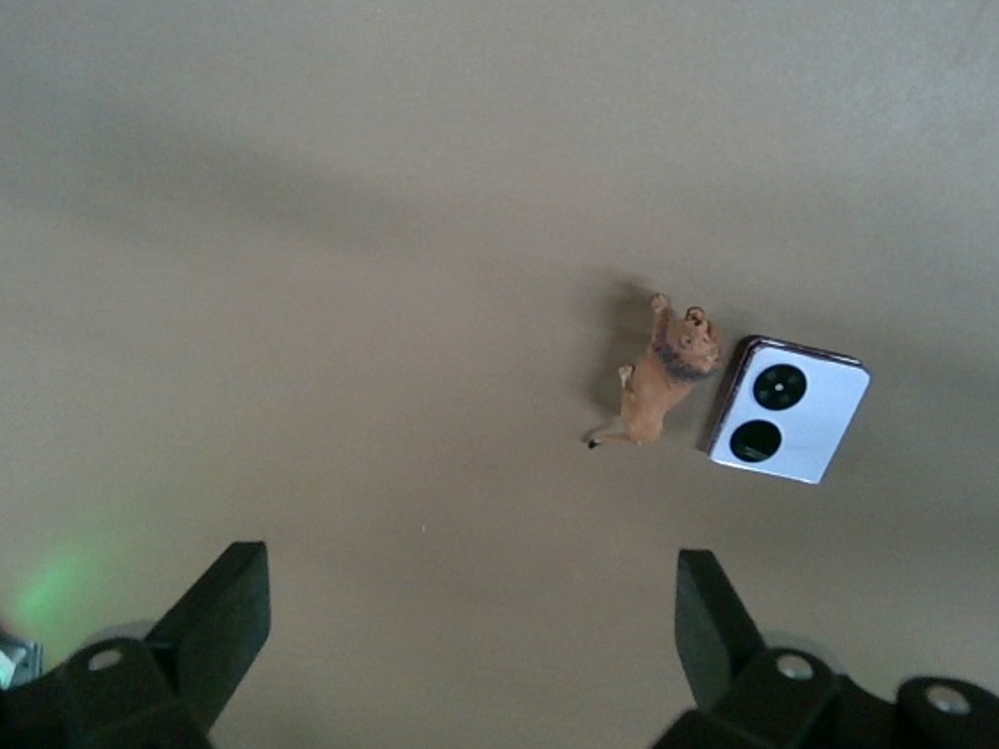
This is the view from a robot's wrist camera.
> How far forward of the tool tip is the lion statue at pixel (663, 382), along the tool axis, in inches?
About 8.5 inches, forward only.
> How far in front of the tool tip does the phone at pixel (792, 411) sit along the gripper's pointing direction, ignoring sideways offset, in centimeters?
25.6 centimeters in the pointing direction.
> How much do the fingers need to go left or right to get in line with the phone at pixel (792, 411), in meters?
Just about 0.176 meters right.
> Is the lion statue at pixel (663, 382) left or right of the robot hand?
From what I can see, right.
